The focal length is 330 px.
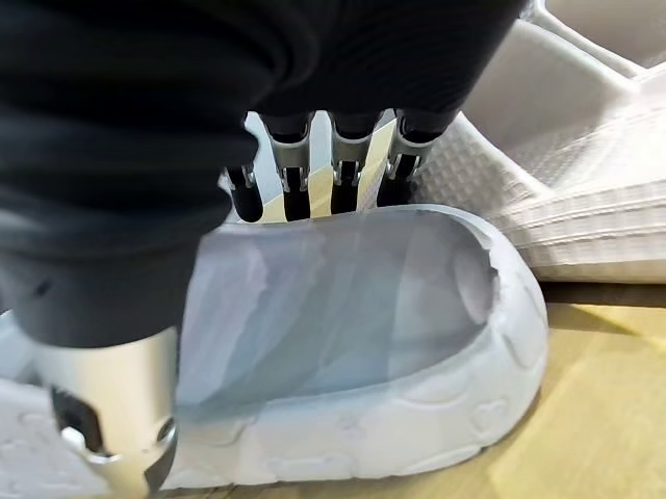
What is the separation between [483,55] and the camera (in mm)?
70

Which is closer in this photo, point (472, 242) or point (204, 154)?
point (204, 154)

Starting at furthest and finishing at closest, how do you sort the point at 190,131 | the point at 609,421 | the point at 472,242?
1. the point at 472,242
2. the point at 609,421
3. the point at 190,131

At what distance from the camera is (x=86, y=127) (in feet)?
0.139

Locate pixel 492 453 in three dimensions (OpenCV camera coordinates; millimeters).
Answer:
(45, 49, 85)

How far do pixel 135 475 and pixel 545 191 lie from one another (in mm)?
142

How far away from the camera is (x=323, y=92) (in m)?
0.075

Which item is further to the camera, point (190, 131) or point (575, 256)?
point (575, 256)

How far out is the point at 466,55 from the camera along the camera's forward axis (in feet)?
0.222

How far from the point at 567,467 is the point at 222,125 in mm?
101

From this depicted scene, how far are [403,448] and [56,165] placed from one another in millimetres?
93

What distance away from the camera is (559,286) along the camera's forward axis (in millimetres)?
117

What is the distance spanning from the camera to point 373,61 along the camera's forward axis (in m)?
0.067

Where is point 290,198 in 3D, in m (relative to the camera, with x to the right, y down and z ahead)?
(-0.014, -0.035, 0.170)

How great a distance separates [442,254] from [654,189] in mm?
54

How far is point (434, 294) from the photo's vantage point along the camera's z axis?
107 millimetres

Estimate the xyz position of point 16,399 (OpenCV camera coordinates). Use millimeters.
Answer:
(-84, 38, 92)

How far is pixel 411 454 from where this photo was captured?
8.6 cm

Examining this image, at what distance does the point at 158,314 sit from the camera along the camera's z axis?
6.1 centimetres

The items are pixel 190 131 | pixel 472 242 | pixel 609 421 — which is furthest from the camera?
pixel 472 242

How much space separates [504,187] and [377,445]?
10.0 cm

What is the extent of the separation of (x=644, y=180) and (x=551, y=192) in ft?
0.078

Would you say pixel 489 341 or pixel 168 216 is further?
pixel 489 341
